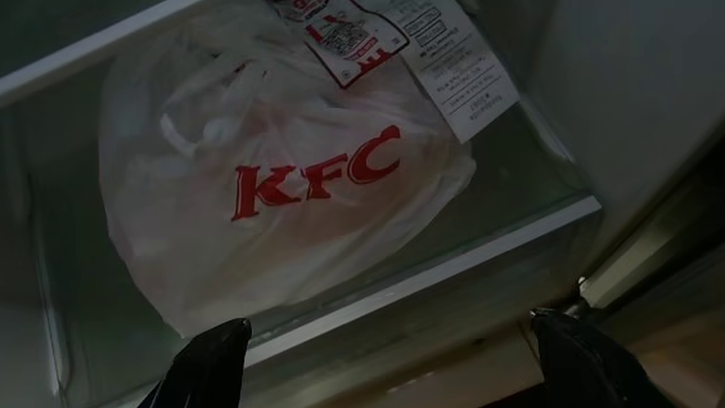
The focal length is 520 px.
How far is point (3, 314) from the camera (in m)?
0.380
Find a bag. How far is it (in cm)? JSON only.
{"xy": [260, 183], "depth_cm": 31.2}
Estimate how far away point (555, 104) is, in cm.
36.5
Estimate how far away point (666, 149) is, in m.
0.274
